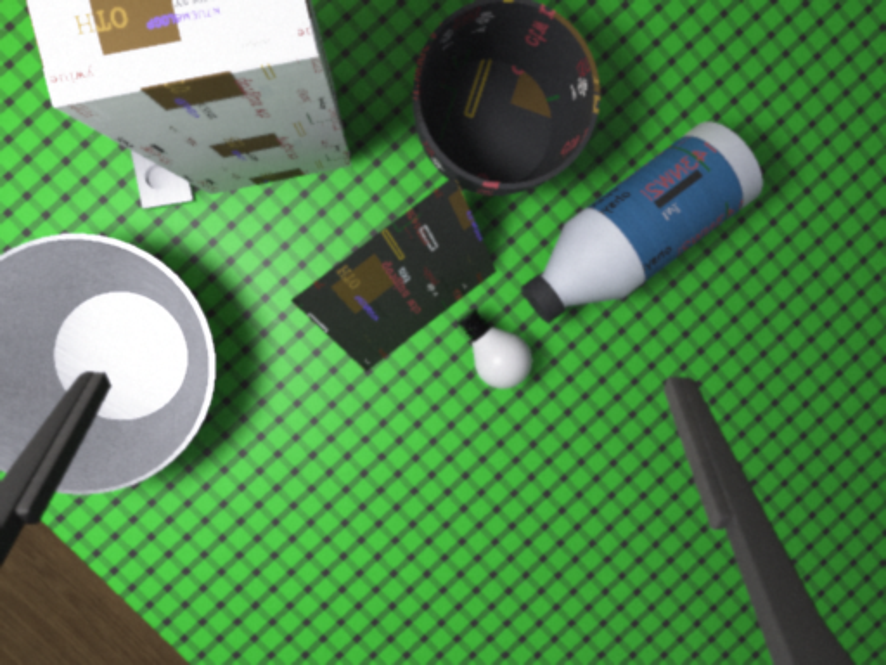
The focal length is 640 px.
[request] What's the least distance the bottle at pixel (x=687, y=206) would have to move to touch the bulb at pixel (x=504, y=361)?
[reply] 2 cm.
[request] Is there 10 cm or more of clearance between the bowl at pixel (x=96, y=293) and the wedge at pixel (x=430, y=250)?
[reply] No.
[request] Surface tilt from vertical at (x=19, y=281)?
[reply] 27 degrees.
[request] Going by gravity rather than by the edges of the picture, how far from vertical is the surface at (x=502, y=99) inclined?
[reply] 90 degrees.
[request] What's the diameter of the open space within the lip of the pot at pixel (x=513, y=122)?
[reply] 10 cm.
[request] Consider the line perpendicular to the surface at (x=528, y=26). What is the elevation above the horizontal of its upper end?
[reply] 3 degrees.
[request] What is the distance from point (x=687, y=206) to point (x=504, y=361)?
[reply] 15 cm.
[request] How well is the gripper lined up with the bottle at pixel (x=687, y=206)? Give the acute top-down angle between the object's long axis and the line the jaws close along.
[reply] 37 degrees.
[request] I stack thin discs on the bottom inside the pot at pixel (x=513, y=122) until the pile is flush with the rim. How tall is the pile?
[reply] 7 cm.
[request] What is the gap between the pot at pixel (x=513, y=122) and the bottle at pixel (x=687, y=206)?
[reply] 3 cm.
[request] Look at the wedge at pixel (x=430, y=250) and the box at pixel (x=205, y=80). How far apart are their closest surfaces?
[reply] 5 cm.
